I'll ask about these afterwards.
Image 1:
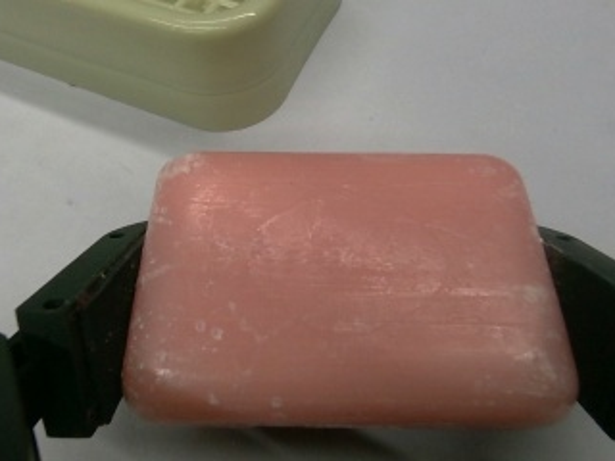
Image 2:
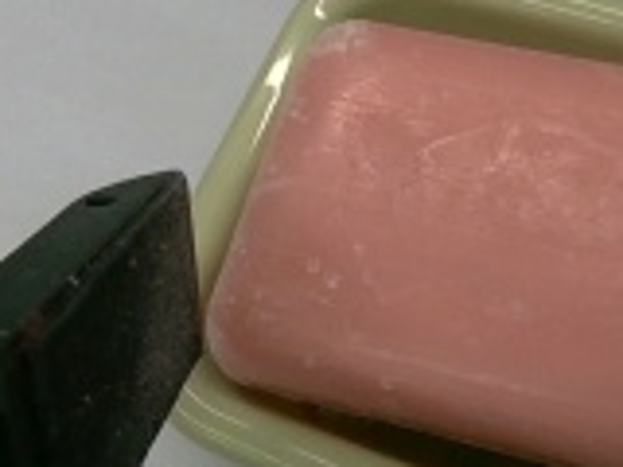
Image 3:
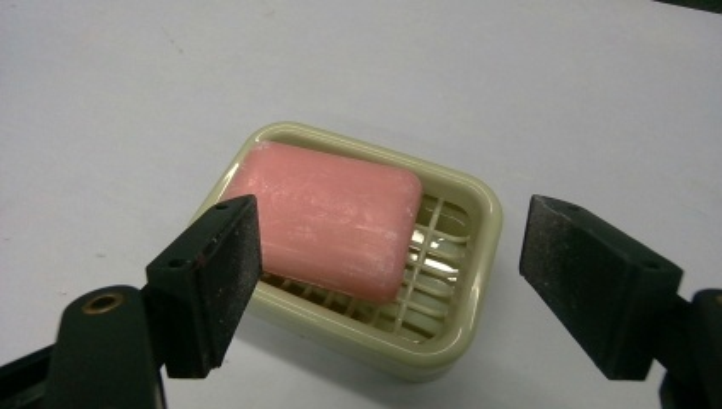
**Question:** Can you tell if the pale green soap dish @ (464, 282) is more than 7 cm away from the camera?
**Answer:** Yep.

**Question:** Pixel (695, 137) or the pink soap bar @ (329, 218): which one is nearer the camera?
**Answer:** Looks like the pink soap bar @ (329, 218).

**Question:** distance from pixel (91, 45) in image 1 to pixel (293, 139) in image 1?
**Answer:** Roughly 6.0 cm.

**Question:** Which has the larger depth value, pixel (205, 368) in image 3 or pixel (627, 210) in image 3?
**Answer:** Pixel (627, 210) in image 3 is further.

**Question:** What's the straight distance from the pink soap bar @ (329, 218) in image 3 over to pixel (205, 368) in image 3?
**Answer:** About 7.7 cm, straight-line.

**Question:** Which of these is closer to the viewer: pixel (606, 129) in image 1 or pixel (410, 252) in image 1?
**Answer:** Pretty sure it's pixel (410, 252) in image 1.

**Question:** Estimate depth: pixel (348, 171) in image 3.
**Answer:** It's roughly 15.0 cm from the lens.

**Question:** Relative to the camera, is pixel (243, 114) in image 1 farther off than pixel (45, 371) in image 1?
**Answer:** Yep.

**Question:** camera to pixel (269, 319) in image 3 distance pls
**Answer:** The camera is 15.5 cm from pixel (269, 319) in image 3.

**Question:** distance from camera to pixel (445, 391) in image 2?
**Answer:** Estimated at 10.1 cm.

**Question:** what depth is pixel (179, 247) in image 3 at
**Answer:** About 7.2 cm.

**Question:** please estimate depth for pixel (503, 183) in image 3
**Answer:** Roughly 19.8 cm.

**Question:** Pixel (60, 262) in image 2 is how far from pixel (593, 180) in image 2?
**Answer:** It comes to 6.2 cm.

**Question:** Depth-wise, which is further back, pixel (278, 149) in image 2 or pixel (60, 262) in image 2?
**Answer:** It would be pixel (278, 149) in image 2.

